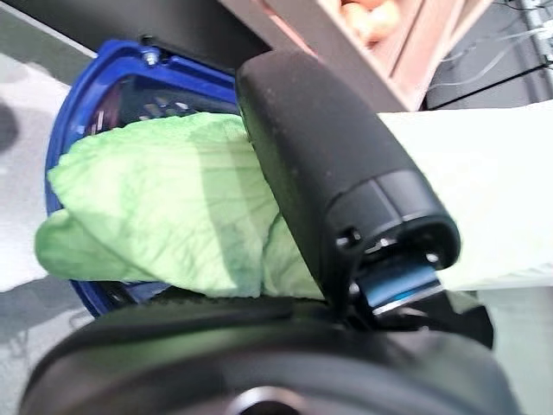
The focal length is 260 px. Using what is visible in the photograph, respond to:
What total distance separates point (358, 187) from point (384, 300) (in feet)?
0.078

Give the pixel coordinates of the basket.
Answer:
(112, 73)

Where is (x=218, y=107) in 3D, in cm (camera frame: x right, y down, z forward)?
(-7.9, -13.5, 37.6)

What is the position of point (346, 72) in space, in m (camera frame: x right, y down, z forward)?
(0.097, -0.174, 0.351)

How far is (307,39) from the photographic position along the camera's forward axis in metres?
0.321

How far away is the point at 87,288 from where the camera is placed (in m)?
0.203

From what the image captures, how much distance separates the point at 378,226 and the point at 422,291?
0.018 meters

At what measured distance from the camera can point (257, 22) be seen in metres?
0.329

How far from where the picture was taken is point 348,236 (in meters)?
0.051

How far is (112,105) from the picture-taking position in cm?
29.1

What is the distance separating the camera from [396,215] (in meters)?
0.049

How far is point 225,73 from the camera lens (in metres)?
0.353

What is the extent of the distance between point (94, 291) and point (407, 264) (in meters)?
0.231

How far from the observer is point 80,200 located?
87 mm
